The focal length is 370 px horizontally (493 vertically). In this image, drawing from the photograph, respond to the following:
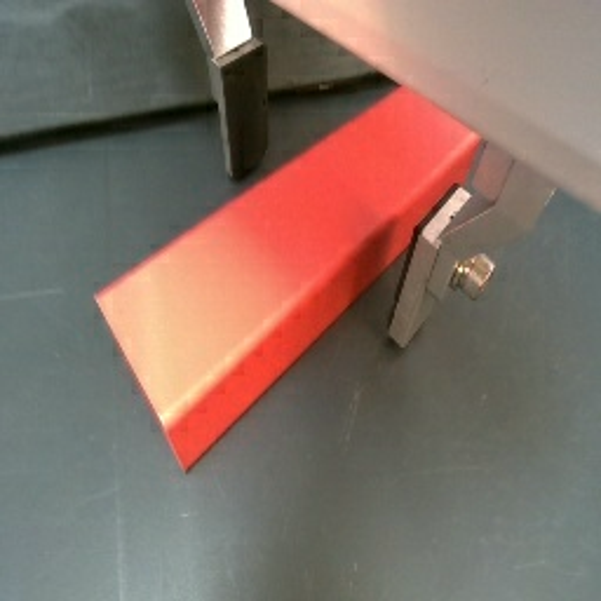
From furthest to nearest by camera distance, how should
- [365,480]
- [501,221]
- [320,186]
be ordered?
[320,186] → [365,480] → [501,221]

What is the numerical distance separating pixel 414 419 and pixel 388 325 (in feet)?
0.087

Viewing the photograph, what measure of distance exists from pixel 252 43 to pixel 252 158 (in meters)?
0.037

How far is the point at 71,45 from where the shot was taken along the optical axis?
0.543 feet

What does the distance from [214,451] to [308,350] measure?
40 mm

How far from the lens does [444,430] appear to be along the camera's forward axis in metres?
0.118

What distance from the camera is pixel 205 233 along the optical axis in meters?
0.118

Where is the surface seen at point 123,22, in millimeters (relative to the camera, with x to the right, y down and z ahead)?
(-79, -98, 169)

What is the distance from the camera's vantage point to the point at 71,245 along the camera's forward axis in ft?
0.480

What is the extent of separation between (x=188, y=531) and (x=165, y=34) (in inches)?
6.49

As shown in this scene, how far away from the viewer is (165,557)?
0.098 metres

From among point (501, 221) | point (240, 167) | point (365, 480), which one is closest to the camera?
point (501, 221)

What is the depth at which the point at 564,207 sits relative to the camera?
17.3 cm

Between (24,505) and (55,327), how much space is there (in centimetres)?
4.6

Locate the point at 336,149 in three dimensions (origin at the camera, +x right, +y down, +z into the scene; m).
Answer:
(0.017, -0.045, 0.141)

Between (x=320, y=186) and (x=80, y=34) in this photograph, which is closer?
(x=320, y=186)

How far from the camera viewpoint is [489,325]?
13.9 cm

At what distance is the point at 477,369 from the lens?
12.9 cm

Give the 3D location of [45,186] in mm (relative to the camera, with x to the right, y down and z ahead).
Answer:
(-110, -39, 162)

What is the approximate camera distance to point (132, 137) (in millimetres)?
181

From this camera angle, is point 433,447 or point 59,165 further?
point 59,165

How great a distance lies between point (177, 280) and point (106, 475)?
0.156 feet

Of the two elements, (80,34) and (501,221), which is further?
(80,34)
